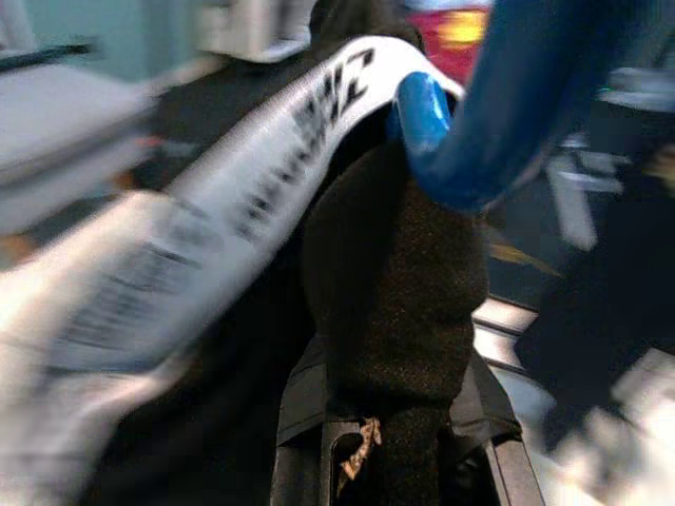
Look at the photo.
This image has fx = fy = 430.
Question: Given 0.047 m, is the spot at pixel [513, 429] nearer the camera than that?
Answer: no

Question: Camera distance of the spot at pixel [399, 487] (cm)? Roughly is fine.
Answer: I'd say 6 cm.

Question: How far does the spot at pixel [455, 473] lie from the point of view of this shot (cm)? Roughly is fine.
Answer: I'd estimate 6 cm.

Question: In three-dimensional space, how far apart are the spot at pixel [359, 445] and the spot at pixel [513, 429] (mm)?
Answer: Around 25 mm, point to point.

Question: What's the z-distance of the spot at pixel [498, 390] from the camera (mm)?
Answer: The camera is 74 mm from the spot at pixel [498, 390].

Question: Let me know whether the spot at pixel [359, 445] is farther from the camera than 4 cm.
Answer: yes

